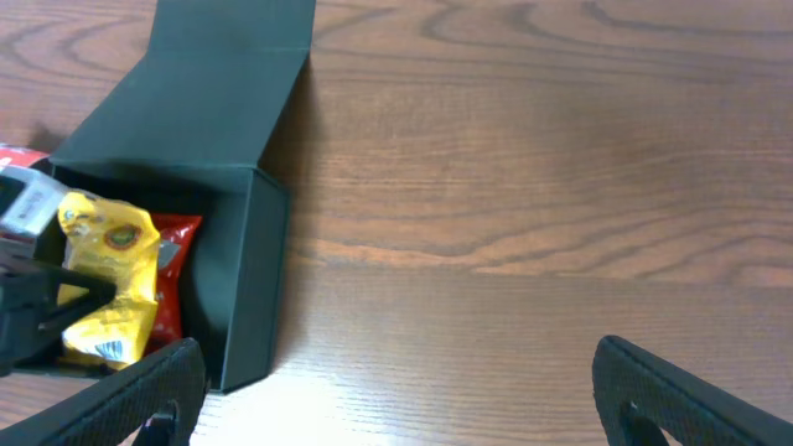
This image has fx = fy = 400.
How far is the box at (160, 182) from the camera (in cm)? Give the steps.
Real size ≈ 20.9 cm
Edge pixels: (53, 170), (287, 198)
Size in the image = √((287 - 53)² + (198 - 170)²) = 236 px
Distance = focal length × real size / size in the image = 400 × 20.9 / 236 = 35.4 cm
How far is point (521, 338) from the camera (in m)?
0.355
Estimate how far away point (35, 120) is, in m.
0.473
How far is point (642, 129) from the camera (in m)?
0.381
